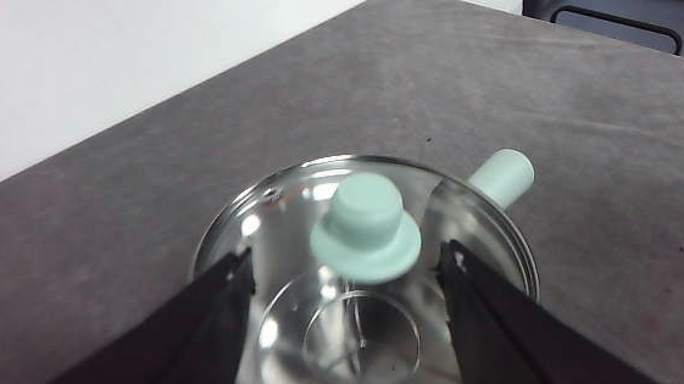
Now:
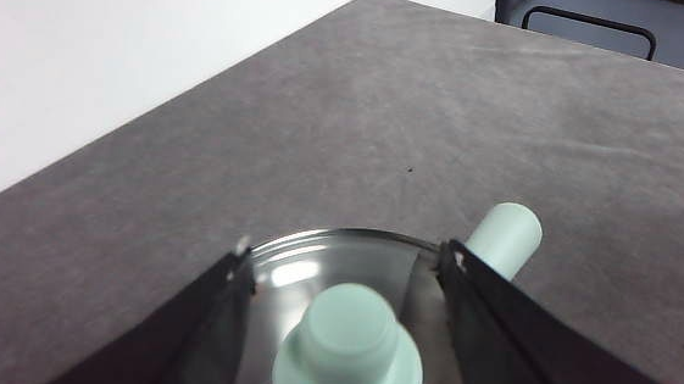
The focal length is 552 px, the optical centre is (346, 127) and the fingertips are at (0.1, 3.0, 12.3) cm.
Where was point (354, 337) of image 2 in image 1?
[372, 202]
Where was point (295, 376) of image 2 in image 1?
[327, 238]
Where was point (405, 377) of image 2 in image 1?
[408, 241]
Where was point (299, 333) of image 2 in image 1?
[331, 208]
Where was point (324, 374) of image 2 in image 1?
[349, 231]
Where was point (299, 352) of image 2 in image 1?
[329, 221]
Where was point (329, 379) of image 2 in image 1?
[352, 235]
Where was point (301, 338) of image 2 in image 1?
[331, 208]
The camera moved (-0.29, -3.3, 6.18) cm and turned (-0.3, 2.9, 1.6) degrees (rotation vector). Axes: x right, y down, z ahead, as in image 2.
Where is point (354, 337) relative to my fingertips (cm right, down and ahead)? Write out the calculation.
Same point in image 1: (372, 202)
Lens distortion: small
Without the rotation = (372, 202) rotated by (0.3, -2.9, -1.6) degrees = (346, 199)
Parallax in y = 199 - 337 = -138 px
Pixels from centre = 199 - 127 = 72 px
Depth = (focal length * move down - pixels from centre * move ahead) / parallax = (552 * (-3.3) - 72 * 6.18) / (-138) = (-1821.6 - 444.96) / (-138) = -2266.56 / (-138) = 16.4 cm
Right of the camera = (x - centre x) * depth / focal length = (354 - 346) * 16.4 / 552 = 0.2 cm
Down from the camera = (y - centre y) * depth / focal length = (337 - 127) * 16.4 / 552 = 6.2 cm
From the fingertips = (right, down, depth) - fingertips = (0.2, 6.2, 16.4) - (0.1, 3.0, 12.3) = (0.1, 3.2, 4.1) cm
Would closing now pinch that exact spot? no
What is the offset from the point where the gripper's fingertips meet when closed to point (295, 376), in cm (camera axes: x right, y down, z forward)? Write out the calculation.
Same point in image 1: (327, 238)
Lens distortion: small
Without the rotation = (327, 238) rotated by (0.3, -2.9, -1.6) degrees = (302, 236)
Parallax in y = 236 - 376 = -140 px
Pixels from centre = 236 - 127 = 109 px
Depth = (focal length * move down - pixels from centre * move ahead) / parallax = (552 * (-3.3) - 109 * 6.18) / (-140) = (-1821.6 - 673.62) / (-140) = -2495.22 / (-140) = 17.8 cm
Right of the camera = (x - centre x) * depth / focal length = (295 - 346) * 17.8 / 552 = -1.6 cm
Down from the camera = (y - centre y) * depth / focal length = (376 - 127) * 17.8 / 552 = 8.0 cm
From the fingertips = (right, down, depth) - fingertips = (-1.6, 8.0, 17.8) - (0.1, 3.0, 12.3) = (-1.7, 5.0, 5.5) cm
Would closing now pinch that exact spot? no
